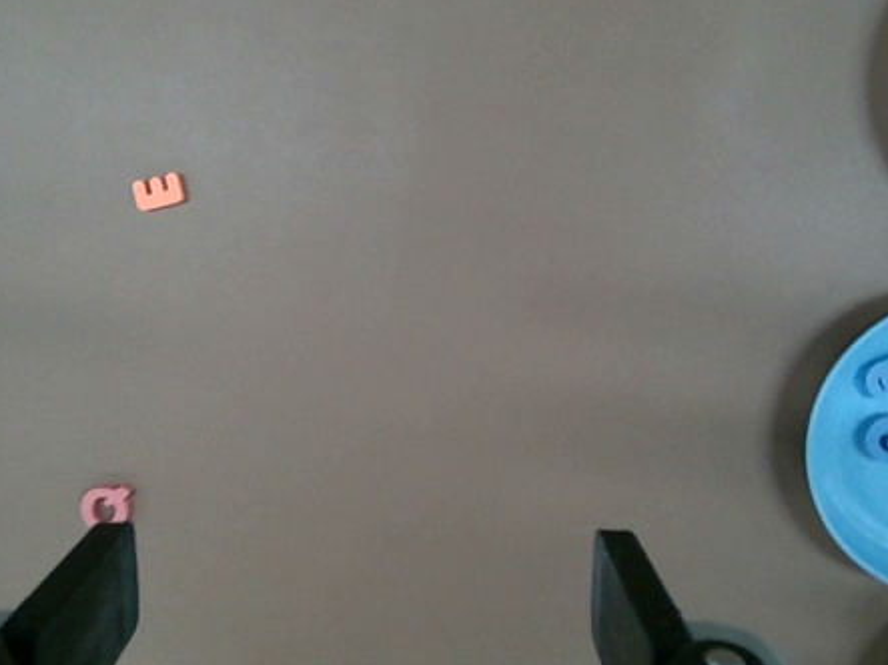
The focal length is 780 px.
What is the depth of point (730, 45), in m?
0.494
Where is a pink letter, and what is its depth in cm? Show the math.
Pixel: (107, 503)
Opposite edges: (81, 507), (133, 501)
Apparent span = sqrt((133 - 81)**2 + (507 - 501)**2) = 52 px
Physical span ~ 3.7 cm
Distance from the camera = focal length * physical span / apparent span = 780 * 3.7 / 52 = 55.5 cm
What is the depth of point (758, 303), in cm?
50.7
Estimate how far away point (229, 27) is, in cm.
51.1
